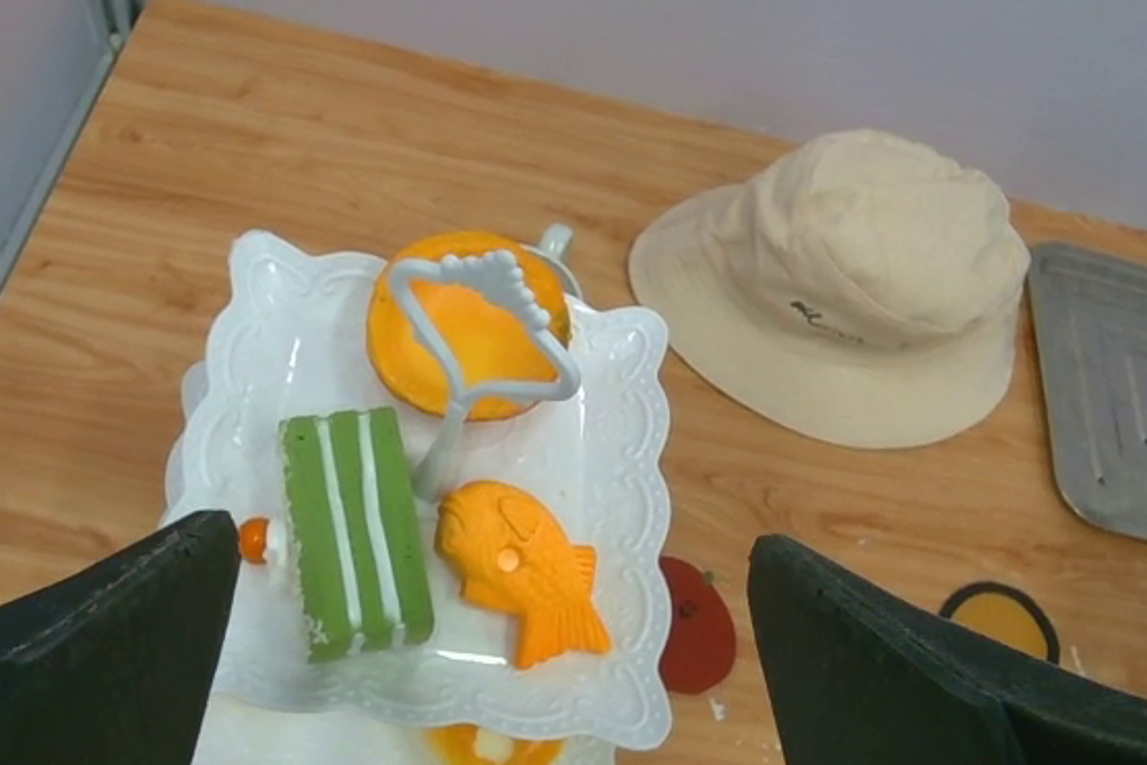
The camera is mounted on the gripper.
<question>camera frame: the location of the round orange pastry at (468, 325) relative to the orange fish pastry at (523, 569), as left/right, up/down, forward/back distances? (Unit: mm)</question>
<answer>left 16, then up 71, then forward 19</answer>
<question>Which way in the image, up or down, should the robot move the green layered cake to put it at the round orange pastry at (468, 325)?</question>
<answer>up</answer>
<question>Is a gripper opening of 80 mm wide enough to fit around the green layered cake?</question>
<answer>Yes.</answer>
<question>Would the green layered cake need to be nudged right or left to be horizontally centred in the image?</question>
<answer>right</answer>
